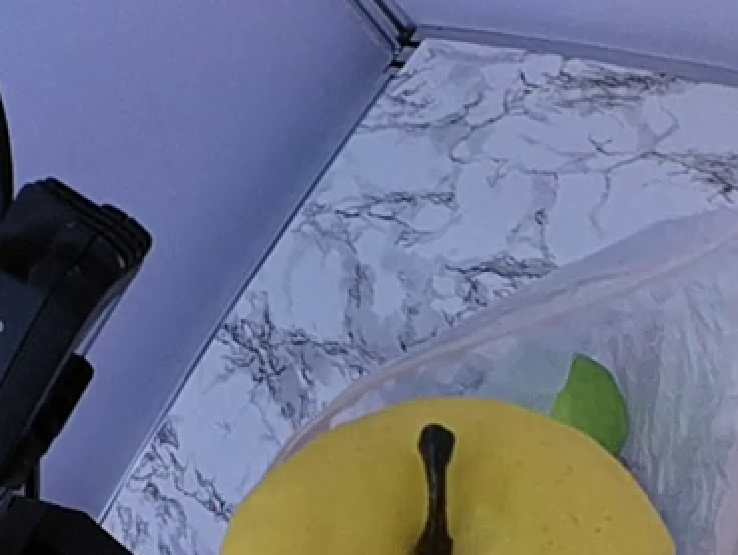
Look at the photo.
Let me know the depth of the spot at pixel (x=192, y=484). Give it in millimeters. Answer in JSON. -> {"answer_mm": 579}
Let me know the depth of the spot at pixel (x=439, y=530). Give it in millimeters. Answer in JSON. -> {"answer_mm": 87}
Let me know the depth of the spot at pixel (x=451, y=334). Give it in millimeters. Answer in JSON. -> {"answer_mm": 466}
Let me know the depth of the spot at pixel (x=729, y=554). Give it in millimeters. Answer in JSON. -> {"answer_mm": 304}
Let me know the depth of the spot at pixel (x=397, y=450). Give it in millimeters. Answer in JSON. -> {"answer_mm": 98}
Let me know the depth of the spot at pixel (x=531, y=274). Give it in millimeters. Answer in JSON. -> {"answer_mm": 469}
